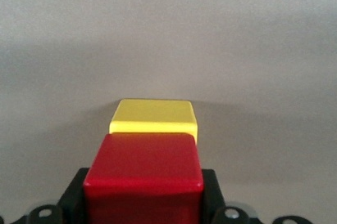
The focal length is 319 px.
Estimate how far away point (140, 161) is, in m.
0.144
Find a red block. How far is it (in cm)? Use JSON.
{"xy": [142, 194], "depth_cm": 13.0}
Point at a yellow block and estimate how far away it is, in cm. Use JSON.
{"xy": [153, 117], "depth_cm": 18.9}
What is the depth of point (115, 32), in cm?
21.9
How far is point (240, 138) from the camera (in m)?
0.233
